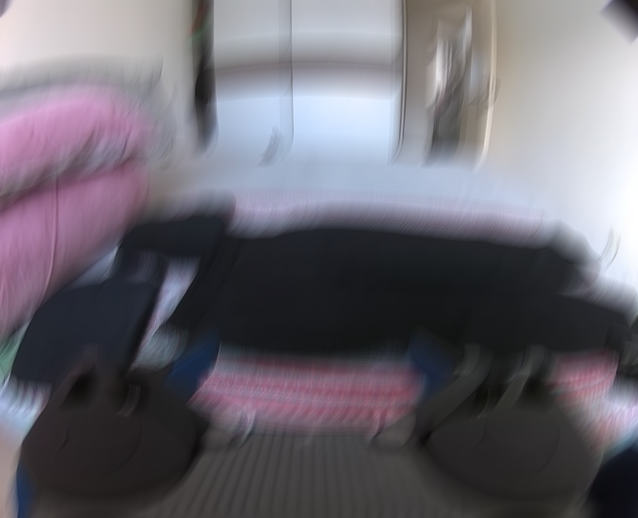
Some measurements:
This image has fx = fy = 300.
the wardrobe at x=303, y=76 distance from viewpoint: 197 centimetres
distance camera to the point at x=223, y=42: 186 centimetres
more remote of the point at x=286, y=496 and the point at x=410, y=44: The point at x=410, y=44
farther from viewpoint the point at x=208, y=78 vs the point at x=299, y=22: The point at x=208, y=78
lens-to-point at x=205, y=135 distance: 229 centimetres
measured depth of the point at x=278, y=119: 215 centimetres
